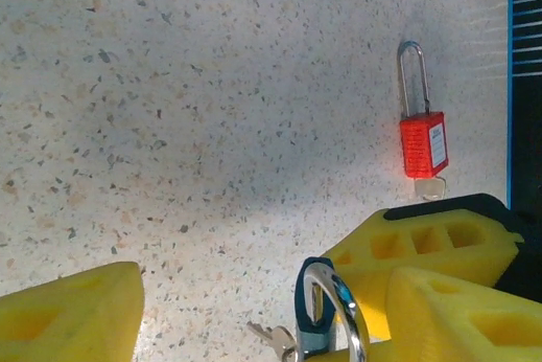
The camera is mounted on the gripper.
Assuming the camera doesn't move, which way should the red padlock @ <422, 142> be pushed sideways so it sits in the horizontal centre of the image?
left
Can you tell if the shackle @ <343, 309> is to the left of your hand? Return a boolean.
false
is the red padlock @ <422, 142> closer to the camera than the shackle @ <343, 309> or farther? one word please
farther
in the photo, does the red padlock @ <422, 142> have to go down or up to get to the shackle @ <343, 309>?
down
